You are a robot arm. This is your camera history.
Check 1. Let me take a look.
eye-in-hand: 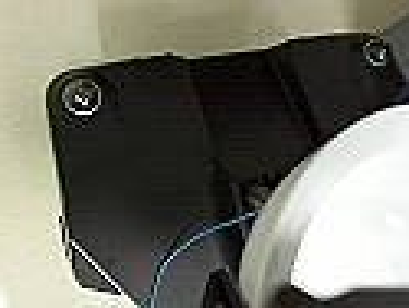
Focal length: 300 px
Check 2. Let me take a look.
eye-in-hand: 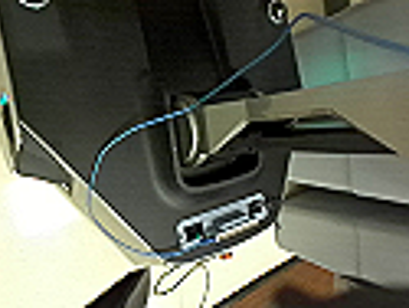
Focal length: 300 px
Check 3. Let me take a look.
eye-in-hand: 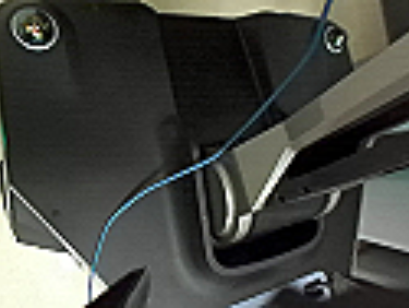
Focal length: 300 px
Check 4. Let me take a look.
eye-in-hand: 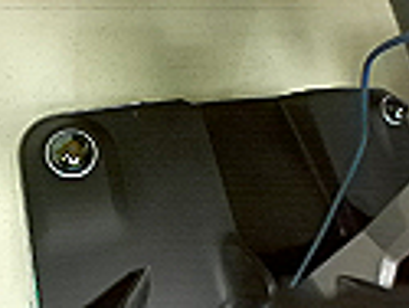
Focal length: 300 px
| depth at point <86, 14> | 67.3 cm. |
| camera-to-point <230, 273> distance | 33.9 cm. |
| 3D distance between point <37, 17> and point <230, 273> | 65.3 cm. |
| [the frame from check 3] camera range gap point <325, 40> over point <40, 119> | 22.7 cm. |
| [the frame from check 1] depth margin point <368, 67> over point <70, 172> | 17.1 cm. |
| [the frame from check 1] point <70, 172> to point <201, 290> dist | 23.6 cm. |
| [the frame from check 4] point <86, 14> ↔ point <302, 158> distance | 57.4 cm. |
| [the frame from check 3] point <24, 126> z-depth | 35.5 cm. |
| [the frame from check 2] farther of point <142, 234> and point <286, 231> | Point <286, 231>. |
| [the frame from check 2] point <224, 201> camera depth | 59.6 cm. |
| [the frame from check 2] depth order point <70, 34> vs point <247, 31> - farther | Point <247, 31>. |
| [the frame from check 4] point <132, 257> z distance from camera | 31.8 cm. |
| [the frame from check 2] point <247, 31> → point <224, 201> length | 38.9 cm. |
